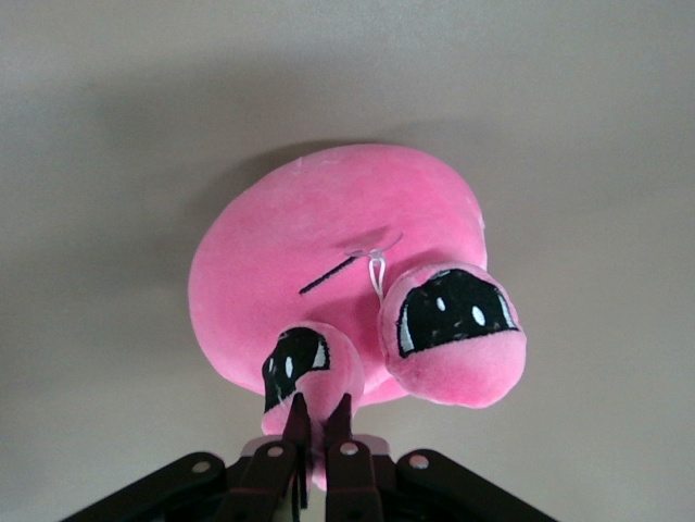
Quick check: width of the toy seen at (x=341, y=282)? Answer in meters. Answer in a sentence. The true width of the toy seen at (x=341, y=282) is 0.179 m.
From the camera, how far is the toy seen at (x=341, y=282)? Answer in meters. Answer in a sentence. The photo places the toy seen at (x=341, y=282) at a depth of 0.210 m.
